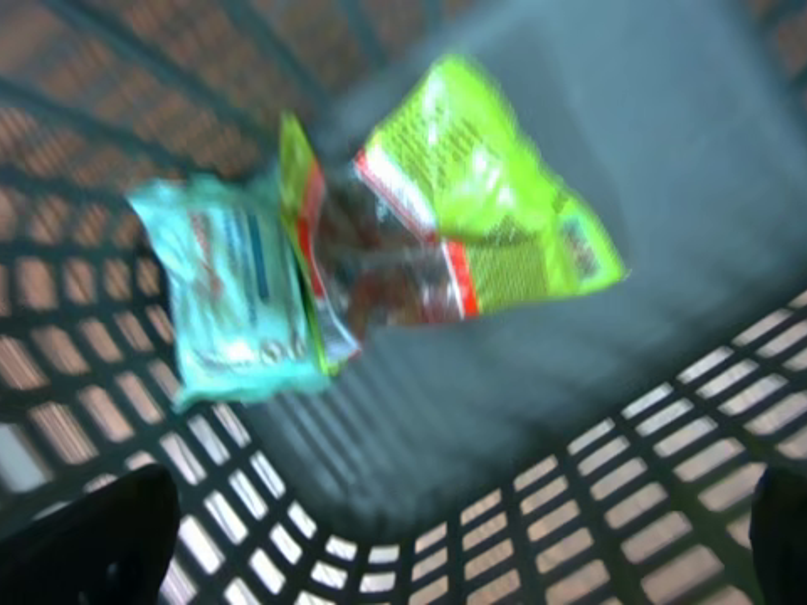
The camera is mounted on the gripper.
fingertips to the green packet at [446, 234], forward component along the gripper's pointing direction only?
203 millimeters along the approach axis.
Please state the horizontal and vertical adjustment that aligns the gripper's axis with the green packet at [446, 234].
You'd move 5 millimeters to the left and 21 millimeters down.
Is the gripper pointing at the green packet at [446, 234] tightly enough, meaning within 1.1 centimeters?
nope
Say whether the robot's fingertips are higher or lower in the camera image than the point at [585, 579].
The robot's fingertips are higher in the camera image.
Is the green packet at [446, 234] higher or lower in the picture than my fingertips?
The green packet at [446, 234] is higher in the picture.
